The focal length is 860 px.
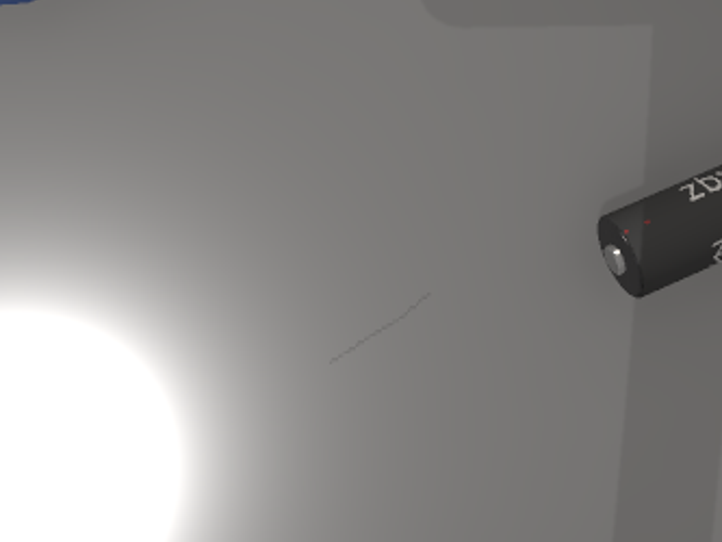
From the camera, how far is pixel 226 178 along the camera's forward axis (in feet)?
0.448

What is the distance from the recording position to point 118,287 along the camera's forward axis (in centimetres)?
13.6

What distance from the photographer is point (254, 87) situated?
136 mm

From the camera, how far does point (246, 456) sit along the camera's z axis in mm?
139

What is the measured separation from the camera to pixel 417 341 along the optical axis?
0.461 ft

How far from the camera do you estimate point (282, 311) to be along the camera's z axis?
0.454 feet

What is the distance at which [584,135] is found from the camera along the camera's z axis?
141 millimetres

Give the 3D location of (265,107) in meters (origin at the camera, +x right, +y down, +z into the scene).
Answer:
(-0.015, -0.026, 0.136)

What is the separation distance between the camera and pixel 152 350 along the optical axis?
137 mm

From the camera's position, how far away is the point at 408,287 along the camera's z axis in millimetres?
140
